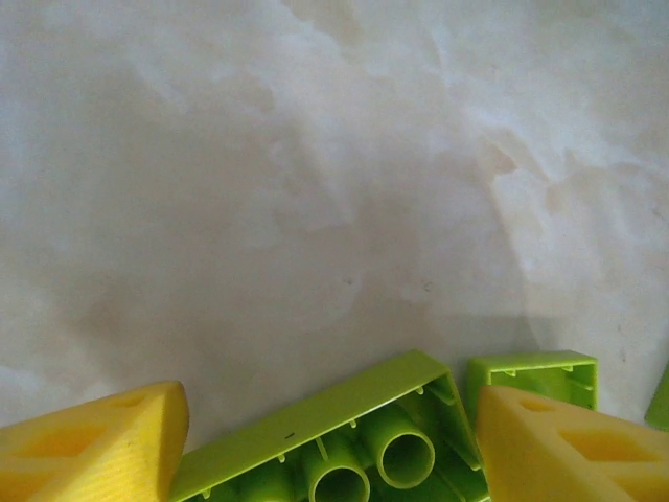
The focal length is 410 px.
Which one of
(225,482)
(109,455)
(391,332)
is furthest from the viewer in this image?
(391,332)

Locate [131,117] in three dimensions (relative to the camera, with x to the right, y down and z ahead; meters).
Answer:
(-0.047, -0.033, 0.099)

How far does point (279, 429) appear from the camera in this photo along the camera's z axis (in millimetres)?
94

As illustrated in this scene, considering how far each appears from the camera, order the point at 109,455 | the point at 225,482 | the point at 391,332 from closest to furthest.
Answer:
the point at 109,455
the point at 225,482
the point at 391,332

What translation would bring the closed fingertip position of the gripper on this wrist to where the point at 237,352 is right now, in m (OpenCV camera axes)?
(-0.023, -0.009, 0.010)

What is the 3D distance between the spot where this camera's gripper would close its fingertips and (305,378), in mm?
14

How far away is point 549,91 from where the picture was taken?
11.7cm

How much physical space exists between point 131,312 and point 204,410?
0.099 feet

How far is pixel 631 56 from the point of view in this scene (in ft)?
0.398

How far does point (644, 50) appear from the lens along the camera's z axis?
0.122 meters

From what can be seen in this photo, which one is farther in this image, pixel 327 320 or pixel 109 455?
pixel 327 320

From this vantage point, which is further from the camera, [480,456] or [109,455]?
[480,456]

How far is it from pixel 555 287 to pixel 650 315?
1.34 inches

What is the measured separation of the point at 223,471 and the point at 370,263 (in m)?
0.059

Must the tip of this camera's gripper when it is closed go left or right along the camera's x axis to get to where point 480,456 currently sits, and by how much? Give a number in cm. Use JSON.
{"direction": "right", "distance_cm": 3.3}

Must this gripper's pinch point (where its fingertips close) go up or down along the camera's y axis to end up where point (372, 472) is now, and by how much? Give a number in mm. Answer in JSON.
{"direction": "down", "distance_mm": 20}

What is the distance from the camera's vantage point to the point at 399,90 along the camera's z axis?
0.359 feet

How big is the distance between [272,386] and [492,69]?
0.105 meters

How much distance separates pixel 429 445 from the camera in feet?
0.298

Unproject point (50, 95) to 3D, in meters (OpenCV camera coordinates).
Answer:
(-0.065, -0.037, 0.096)

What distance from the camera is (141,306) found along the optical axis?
0.099 meters

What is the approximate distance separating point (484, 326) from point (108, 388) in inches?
3.89

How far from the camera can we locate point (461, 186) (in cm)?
11.3

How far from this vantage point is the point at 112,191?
98mm

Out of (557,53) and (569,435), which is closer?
(569,435)

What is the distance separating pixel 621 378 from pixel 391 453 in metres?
0.077

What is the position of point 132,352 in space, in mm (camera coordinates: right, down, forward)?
(-47, 24, 99)
